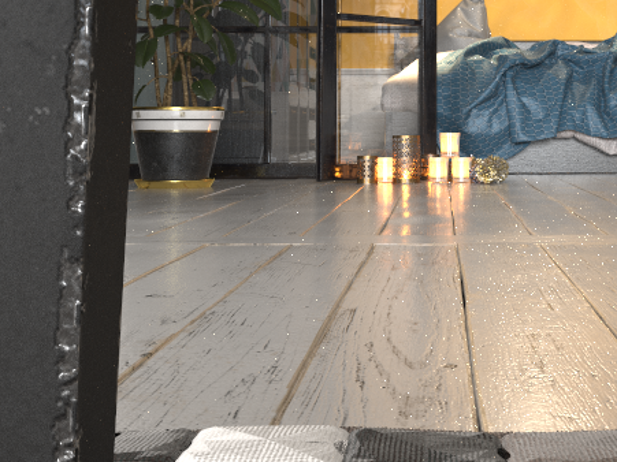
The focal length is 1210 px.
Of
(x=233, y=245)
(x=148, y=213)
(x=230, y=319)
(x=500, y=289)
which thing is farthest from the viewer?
(x=148, y=213)

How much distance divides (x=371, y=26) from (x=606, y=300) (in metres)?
3.42

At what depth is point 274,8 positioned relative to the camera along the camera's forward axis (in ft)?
15.3

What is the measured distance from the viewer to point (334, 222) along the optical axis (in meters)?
2.88

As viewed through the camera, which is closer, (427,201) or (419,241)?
(419,241)

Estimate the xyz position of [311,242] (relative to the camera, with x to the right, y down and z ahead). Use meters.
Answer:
(0.01, 0.02, 2.38)

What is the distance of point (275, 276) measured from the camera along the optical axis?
1.85 meters

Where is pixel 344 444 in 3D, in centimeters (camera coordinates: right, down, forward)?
(2, 14, 81)

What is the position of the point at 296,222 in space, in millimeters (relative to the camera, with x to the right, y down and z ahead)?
(-28, -22, 2918)

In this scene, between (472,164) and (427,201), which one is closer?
(427,201)

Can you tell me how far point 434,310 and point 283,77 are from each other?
148 inches

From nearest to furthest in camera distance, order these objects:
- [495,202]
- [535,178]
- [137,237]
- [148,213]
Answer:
[137,237], [148,213], [495,202], [535,178]

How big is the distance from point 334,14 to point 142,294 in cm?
318

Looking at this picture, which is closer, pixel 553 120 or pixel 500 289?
pixel 500 289

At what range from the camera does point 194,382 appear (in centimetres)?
112

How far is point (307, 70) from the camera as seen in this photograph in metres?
5.17

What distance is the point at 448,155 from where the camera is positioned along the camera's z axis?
15.6ft

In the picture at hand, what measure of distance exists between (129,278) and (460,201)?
1.90 meters

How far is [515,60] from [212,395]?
4.62 meters

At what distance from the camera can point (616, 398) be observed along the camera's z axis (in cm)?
101

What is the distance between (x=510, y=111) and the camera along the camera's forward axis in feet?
17.8

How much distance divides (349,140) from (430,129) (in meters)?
0.45

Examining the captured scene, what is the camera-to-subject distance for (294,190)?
14.1 feet
